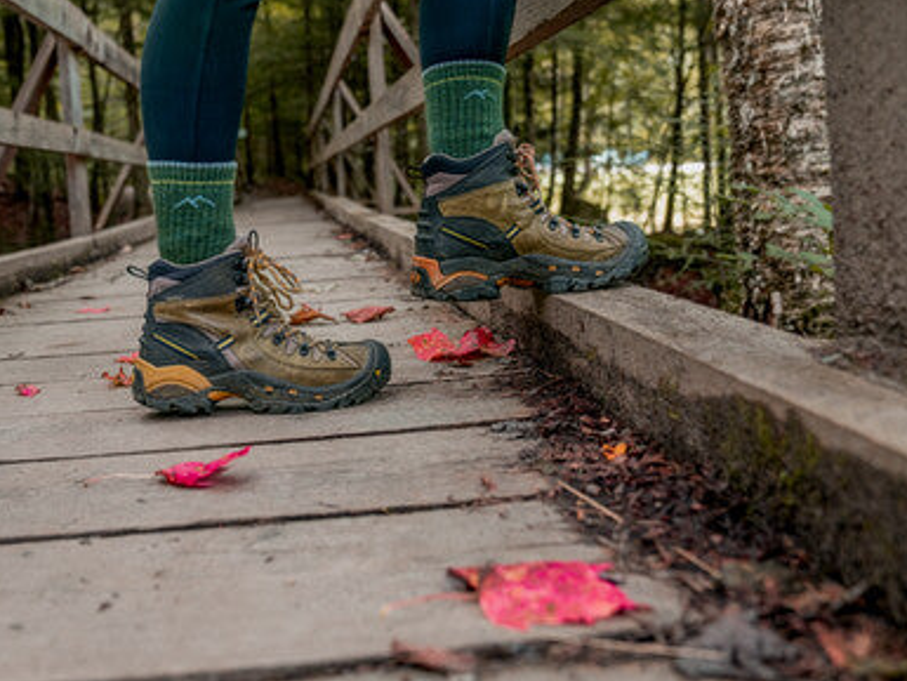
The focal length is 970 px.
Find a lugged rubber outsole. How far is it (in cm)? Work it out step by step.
Pixel: (269, 392)
Edge pixels: (137, 401), (387, 380)
Span in the image = sqrt((387 - 137)^2 + (401 - 380)^2) = 251 px
Real span: about 30.8 cm
Depth = focal length * real span / span in the image = 970 * 30.8 / 251 = 119.0 cm
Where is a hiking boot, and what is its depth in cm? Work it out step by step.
Pixel: (243, 342)
Edge pixels: (144, 314), (387, 380)
Span in the image = sqrt((387 - 144)^2 + (380 - 314)^2) = 252 px
Real span: about 31.1 cm
Depth = focal length * real span / span in the image = 970 * 31.1 / 252 = 119.7 cm
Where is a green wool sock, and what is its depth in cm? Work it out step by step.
Pixel: (194, 208)
Edge pixels: (192, 163), (194, 260)
Span in the image = sqrt((194 - 192)^2 + (260 - 163)^2) = 97 px
Real span: about 11.9 cm
Depth = focal length * real span / span in the image = 970 * 11.9 / 97 = 119.0 cm
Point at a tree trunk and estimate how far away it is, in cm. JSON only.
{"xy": [773, 107], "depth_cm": 184.1}
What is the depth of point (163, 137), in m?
1.171
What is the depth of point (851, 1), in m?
0.814
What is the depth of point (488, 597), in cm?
74.7
